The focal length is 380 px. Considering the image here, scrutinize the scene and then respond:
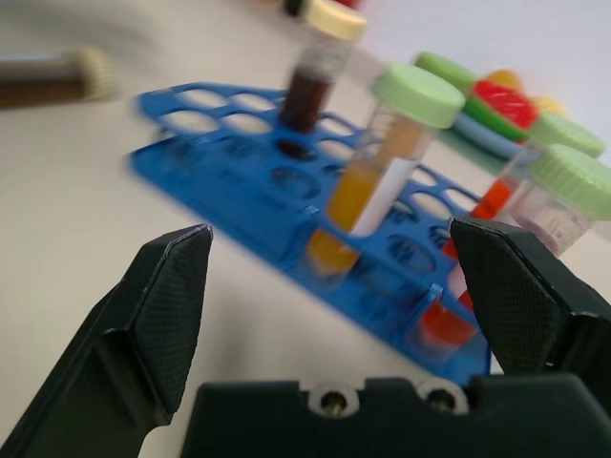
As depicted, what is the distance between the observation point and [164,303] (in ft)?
0.232

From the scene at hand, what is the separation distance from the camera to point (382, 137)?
0.157 m

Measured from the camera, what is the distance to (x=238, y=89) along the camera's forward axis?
26.8cm

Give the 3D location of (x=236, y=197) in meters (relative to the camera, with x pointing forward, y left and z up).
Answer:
(0.203, 0.035, 0.017)

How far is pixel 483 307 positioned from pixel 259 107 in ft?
0.784

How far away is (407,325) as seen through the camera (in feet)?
0.646

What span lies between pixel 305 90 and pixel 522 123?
0.420m

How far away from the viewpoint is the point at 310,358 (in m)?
0.177

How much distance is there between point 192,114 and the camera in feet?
0.750

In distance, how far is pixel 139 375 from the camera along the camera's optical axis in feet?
0.209

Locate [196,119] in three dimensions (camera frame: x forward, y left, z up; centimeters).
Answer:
(23.0, 6.4, 6.7)

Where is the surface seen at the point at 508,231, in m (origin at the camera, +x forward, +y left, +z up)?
(0.080, -0.045, 0.000)

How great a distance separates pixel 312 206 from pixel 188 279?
0.370 feet

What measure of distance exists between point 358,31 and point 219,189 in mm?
119

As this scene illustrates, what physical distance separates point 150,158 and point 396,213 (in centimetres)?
15.5

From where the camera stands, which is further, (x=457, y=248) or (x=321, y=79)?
(x=321, y=79)

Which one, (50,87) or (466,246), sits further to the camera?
(50,87)

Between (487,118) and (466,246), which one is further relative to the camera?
(487,118)

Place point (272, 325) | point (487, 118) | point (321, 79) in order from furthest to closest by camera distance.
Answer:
1. point (487, 118)
2. point (321, 79)
3. point (272, 325)

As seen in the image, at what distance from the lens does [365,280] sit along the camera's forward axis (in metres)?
0.217

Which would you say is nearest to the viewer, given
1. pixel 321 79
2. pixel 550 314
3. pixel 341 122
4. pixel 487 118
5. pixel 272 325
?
pixel 550 314

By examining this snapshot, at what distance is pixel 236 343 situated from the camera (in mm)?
167
